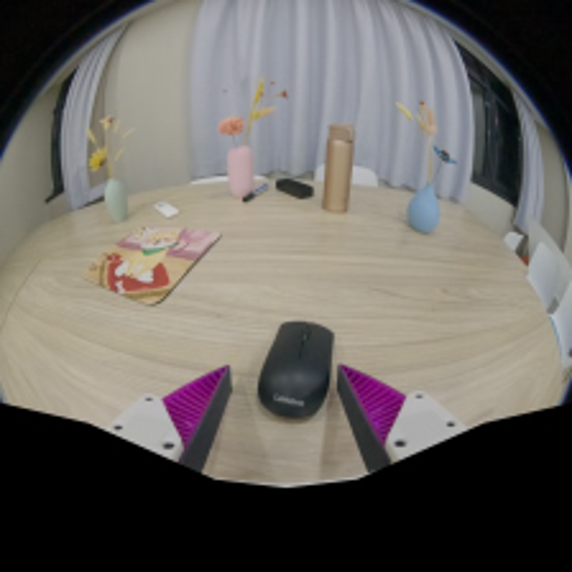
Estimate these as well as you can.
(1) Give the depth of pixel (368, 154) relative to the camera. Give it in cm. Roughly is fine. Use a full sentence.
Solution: The range from the camera to pixel (368, 154) is 99 cm.
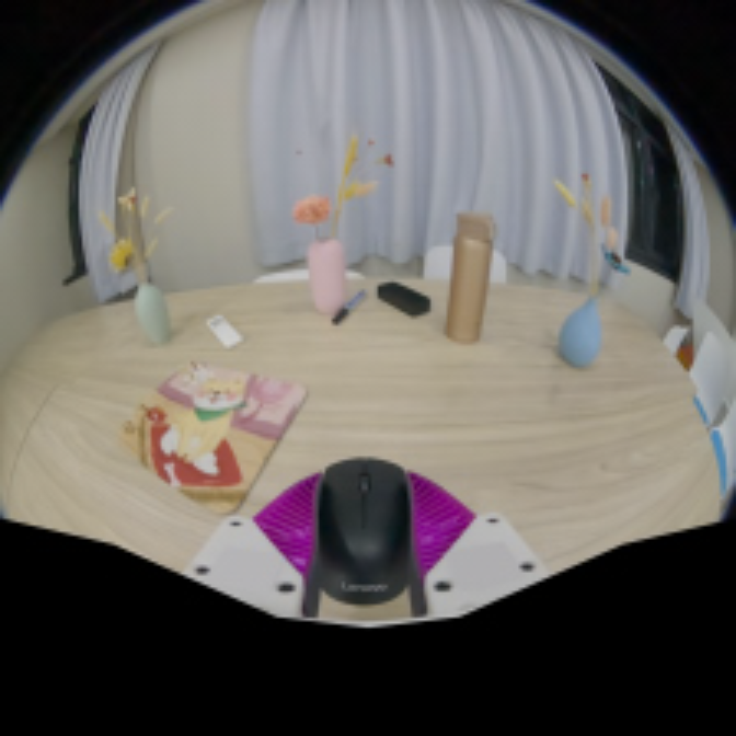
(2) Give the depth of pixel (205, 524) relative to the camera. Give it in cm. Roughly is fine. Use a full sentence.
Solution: The range from the camera to pixel (205, 524) is 22 cm.
